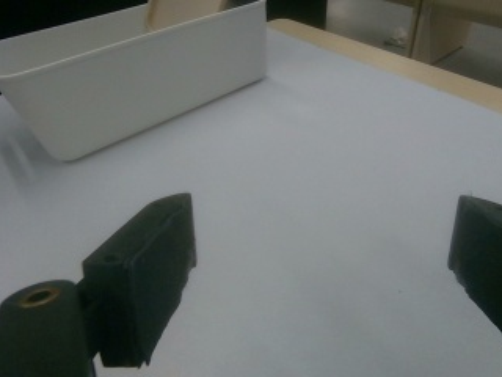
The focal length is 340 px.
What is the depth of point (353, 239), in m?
0.252
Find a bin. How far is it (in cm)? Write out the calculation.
Location: (127, 71)
Edges: (13, 106), (266, 39)
Size in pixels = √((266 - 13)² + (106 - 39)²) = 262 px
Actual size ≈ 26.0 cm
Distance from the camera = focal length × actual size / size in pixels = 340 × 26.0 / 262 = 33.7 cm
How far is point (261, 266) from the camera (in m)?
0.238
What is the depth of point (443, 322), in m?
0.204
